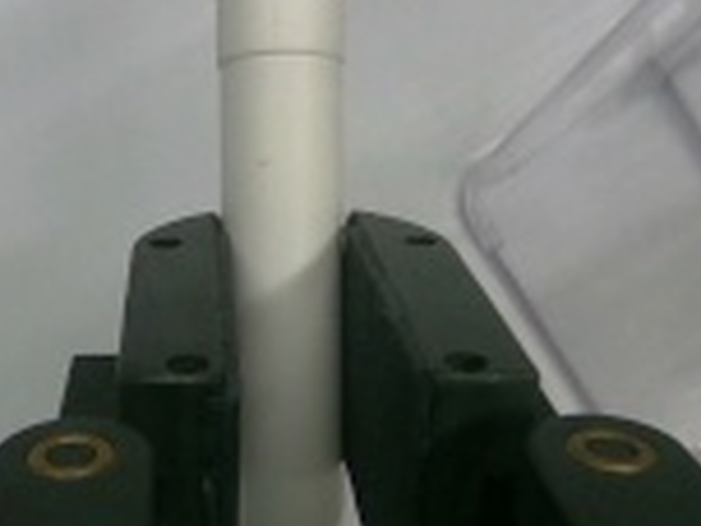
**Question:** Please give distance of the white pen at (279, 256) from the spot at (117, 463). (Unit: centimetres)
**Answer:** Best guess: 4 centimetres.

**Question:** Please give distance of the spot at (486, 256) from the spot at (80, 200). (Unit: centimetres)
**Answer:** Best guess: 7 centimetres.

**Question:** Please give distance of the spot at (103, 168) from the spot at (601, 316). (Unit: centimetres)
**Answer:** Best guess: 8 centimetres.

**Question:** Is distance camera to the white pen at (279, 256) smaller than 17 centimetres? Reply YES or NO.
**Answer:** YES.

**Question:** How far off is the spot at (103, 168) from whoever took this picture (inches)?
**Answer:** Its depth is about 6 inches.

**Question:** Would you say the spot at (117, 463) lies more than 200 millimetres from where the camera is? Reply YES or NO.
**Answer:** NO.

